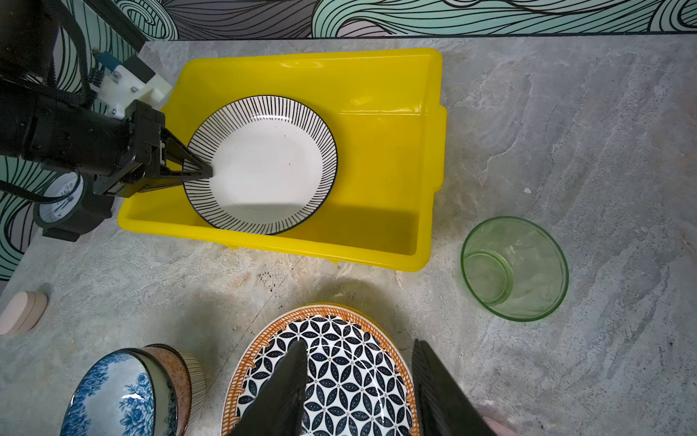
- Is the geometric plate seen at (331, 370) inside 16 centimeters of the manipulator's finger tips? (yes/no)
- No
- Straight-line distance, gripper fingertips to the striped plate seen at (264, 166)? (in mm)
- approx 334 millimeters
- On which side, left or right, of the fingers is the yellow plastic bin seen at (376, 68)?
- It's right for the yellow plastic bin seen at (376, 68).
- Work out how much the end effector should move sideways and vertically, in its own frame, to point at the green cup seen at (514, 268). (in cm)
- To center the green cup seen at (514, 268) on the tool axis, the gripper moves 17.8 centimeters right and 8.6 centimeters down.
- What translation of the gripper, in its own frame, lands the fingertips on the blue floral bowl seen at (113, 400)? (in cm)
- Using the gripper's own axes, the move from the fingertips to the blue floral bowl seen at (113, 400) is 26.2 centimeters left, 19.7 centimeters down and 9.3 centimeters forward.
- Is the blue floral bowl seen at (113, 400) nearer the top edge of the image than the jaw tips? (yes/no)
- No.
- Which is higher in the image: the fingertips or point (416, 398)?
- The fingertips are higher in the image.
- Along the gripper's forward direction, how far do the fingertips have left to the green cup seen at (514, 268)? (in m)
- The green cup seen at (514, 268): 0.157 meters.
